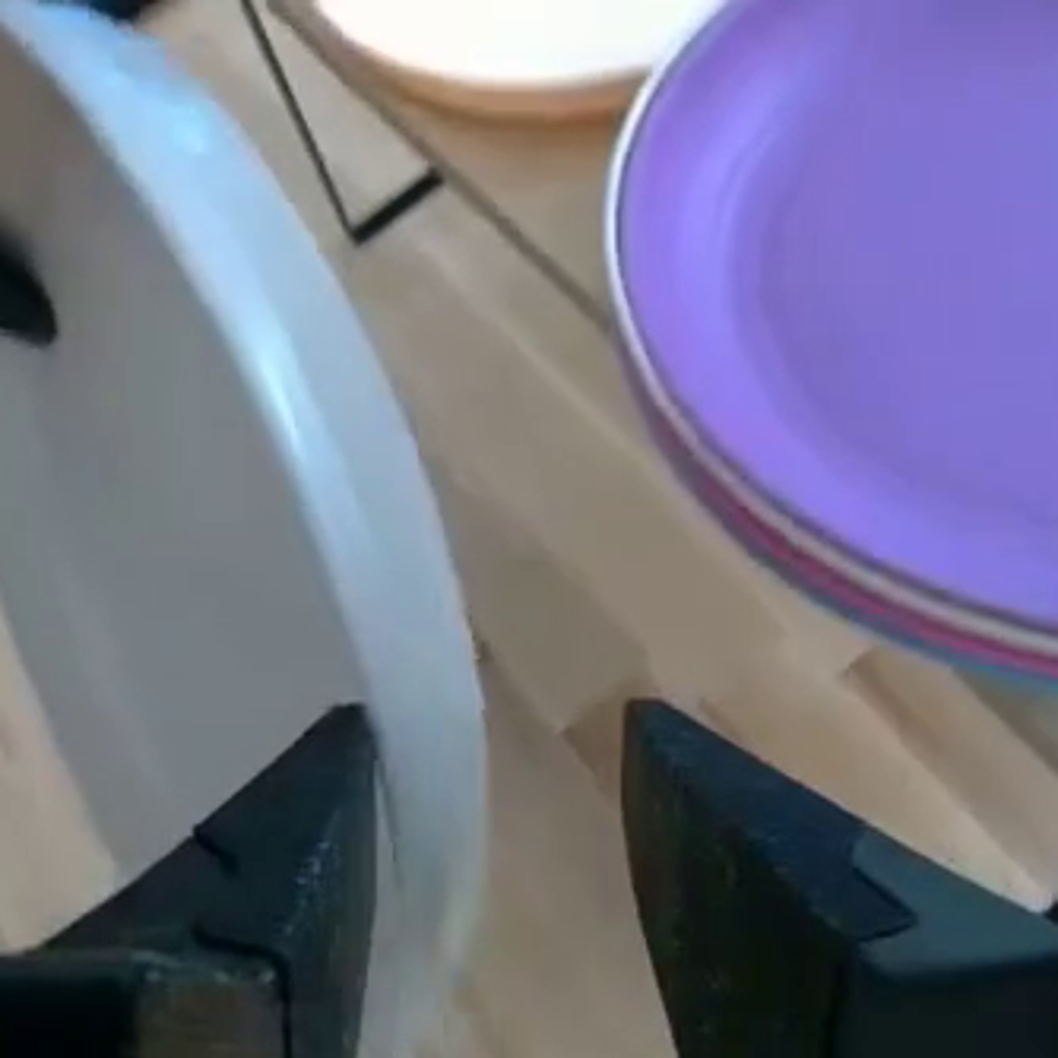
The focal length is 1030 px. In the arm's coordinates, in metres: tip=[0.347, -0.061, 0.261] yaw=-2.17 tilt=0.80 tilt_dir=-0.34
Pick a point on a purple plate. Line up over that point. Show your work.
Purple plate: at (1008, 223)
Spot straight below the gripper: (643, 936)
Gap right in the image ≈ 0.099 m
Gap up in the image ≈ 0.133 m
Image right, in the arm's axes = (cos(yaw), sin(yaw)) = (cos(-2.17), sin(-2.17)) = (-0.564, -0.826)
Image up, in the arm's axes = (-sin(yaw), cos(yaw)) = (0.826, -0.564)
Move = gap right × image right + gap up × image up = 0.099 × (-0.564, -0.826) + 0.133 × (0.826, -0.564) = (0.054, -0.157) m
Goal = tip + move = (0.347, -0.061) + (0.054, -0.157) = (0.401, -0.218) m
Distance to move = √(0.054² + (-0.157)²) = 0.166 m
Lined up before the move (within 0.02 m)? 0.166 ≥ 0.02, so no
